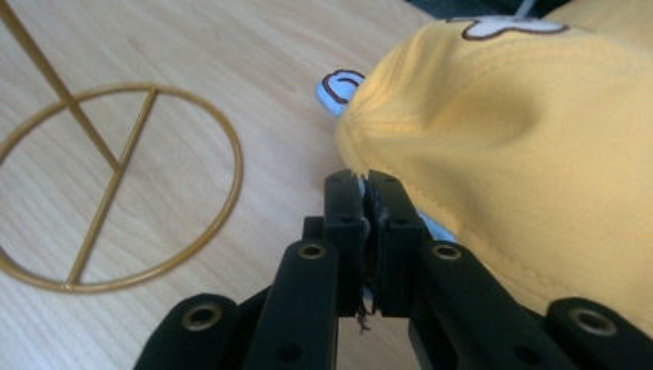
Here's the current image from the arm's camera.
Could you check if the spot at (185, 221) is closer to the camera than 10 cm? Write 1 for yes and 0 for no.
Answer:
0
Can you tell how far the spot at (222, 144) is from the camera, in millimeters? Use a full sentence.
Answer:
Seen from the camera, the spot at (222, 144) lies at a depth of 247 mm.
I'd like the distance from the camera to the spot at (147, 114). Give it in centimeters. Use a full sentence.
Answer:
The spot at (147, 114) sits 25 cm from the camera.
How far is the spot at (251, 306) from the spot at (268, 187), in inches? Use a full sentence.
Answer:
The spot at (268, 187) lies at a distance from the spot at (251, 306) of about 7 in.
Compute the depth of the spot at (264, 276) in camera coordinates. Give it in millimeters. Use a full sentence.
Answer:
From where the picture was taken, the spot at (264, 276) is about 203 mm away.
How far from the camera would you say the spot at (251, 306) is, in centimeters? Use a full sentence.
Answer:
In this image, the depth of the spot at (251, 306) is roughly 7 cm.
